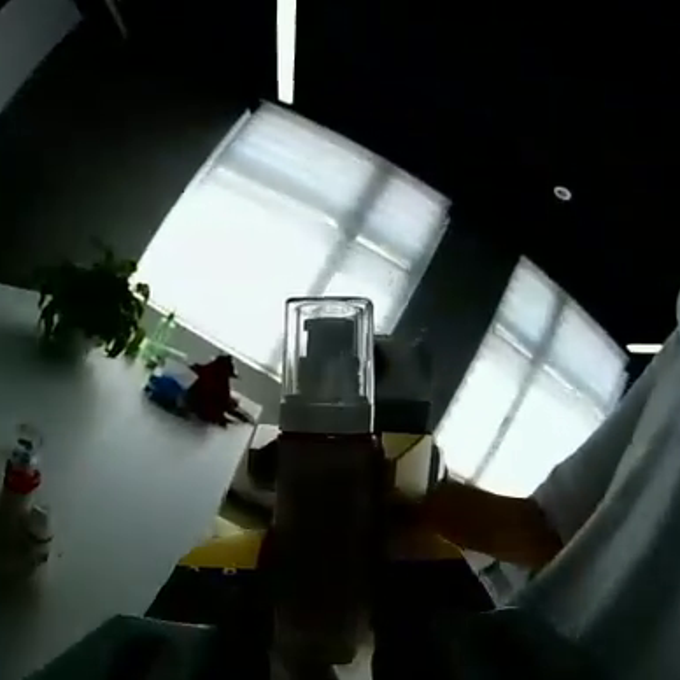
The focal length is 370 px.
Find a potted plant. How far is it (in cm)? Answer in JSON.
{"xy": [92, 304], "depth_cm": 90.2}
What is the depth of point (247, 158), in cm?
249.0
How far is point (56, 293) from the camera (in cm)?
87.8
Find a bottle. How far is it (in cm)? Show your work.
Pixel: (328, 458)
Opposite edges: (277, 478), (377, 482)
Size in pixels = √((377 - 277)² + (482 - 478)²) = 100 px
Physical size ≈ 3.0 cm
Depth = focal length × physical size / size in pixels = 370 × 3.0 / 100 = 11.1 cm
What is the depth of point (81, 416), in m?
0.702
